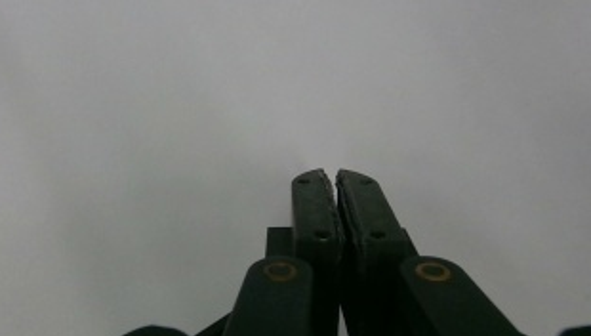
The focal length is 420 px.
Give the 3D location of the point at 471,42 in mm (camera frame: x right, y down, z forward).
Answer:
(60, -42, 141)

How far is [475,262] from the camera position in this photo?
0.13m

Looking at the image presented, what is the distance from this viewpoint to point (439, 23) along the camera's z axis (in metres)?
0.14

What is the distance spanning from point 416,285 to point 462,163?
80 mm

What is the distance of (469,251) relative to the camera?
129 millimetres

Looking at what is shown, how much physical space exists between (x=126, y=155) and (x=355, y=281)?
0.304 feet

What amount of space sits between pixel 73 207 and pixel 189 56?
0.206ft

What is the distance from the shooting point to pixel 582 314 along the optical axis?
0.12 m

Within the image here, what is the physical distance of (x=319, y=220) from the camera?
0.08 meters

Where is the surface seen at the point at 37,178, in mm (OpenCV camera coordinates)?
(-85, 3, 135)

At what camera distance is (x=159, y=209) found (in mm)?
133

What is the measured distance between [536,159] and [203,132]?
0.11 meters

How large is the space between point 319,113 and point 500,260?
73mm

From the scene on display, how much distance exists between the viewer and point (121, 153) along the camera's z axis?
0.448 feet

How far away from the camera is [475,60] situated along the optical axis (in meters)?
0.14

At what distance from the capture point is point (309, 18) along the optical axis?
0.14 metres

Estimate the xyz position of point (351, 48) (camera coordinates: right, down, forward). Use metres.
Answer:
(0.019, -0.040, 0.142)

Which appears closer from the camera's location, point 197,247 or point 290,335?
point 290,335

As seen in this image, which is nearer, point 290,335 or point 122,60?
point 290,335

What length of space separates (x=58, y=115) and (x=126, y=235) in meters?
0.05
